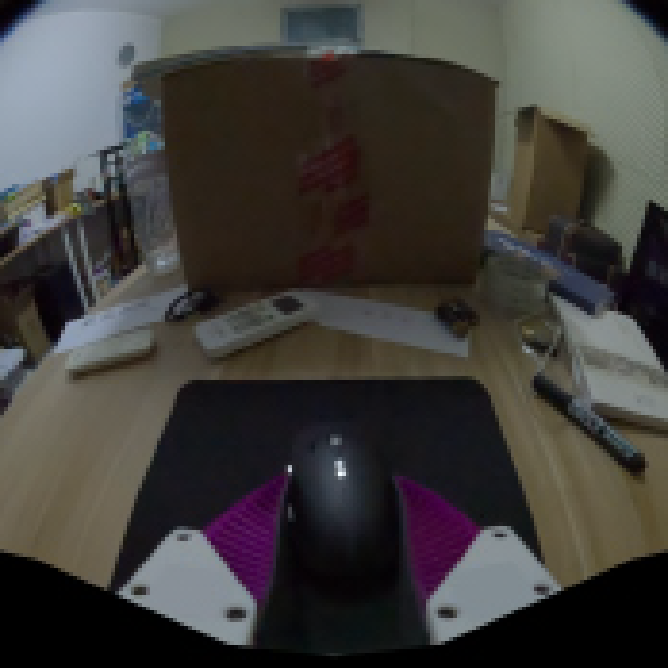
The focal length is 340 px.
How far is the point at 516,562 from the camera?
70mm

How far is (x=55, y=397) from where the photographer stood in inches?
10.24

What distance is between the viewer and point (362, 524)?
0.403 feet

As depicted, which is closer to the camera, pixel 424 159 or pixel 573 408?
pixel 573 408

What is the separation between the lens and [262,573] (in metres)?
0.076

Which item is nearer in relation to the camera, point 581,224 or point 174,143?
point 174,143

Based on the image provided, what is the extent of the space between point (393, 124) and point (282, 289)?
251 millimetres

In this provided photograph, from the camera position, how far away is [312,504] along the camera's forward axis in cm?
13.2

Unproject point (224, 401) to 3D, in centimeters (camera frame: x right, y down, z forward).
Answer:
(-8.8, 5.3, 25.5)

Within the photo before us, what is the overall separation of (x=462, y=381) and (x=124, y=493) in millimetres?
280

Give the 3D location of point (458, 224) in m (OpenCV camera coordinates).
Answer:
(0.160, -0.142, 0.396)

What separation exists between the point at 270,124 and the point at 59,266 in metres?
2.020

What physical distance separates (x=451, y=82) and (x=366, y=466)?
0.409 meters

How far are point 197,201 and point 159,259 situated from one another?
0.189 meters

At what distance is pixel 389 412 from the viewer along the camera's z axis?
24.4 cm

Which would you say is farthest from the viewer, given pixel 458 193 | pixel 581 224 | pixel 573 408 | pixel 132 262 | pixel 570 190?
pixel 132 262

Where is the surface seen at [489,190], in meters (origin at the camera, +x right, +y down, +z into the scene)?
(0.200, -0.189, 0.373)

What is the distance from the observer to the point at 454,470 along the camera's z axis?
0.654 feet

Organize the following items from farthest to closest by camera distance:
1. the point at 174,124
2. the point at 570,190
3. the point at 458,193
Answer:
1. the point at 570,190
2. the point at 458,193
3. the point at 174,124

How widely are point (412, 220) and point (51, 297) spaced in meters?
2.096

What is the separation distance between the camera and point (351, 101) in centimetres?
30.7

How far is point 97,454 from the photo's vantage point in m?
0.209

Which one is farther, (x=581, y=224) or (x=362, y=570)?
(x=581, y=224)
